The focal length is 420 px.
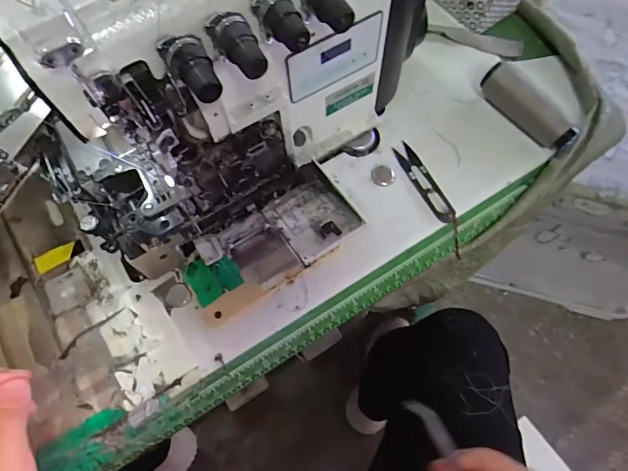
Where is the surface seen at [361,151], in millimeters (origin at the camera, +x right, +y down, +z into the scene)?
(52, -92, 462)

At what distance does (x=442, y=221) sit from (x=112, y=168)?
12.17 inches

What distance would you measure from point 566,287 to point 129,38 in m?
1.19

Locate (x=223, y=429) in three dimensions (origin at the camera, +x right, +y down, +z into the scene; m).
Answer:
(-0.225, 0.486, 1.058)

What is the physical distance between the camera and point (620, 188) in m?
0.76

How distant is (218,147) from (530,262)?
0.99 meters

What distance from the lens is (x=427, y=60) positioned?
49.8 cm

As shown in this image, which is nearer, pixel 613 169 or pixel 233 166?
pixel 233 166

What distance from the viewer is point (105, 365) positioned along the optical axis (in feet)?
1.25

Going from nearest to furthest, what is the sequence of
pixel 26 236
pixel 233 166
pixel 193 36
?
1. pixel 193 36
2. pixel 233 166
3. pixel 26 236

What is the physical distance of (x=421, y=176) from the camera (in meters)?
0.45

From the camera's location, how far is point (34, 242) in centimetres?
42.8

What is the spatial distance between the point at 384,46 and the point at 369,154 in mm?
114

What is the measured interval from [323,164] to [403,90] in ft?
0.45

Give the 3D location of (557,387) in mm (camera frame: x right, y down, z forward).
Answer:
(669, 416, 1159)

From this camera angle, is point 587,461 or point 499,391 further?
point 587,461

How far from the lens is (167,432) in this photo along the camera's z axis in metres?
0.38

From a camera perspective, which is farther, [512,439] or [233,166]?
[512,439]

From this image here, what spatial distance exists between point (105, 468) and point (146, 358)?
0.10 m

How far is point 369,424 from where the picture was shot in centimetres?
99.7

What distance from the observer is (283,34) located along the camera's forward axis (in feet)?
0.87

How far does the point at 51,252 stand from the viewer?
1.392 feet

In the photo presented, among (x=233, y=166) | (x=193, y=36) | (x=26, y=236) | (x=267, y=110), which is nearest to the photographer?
(x=193, y=36)
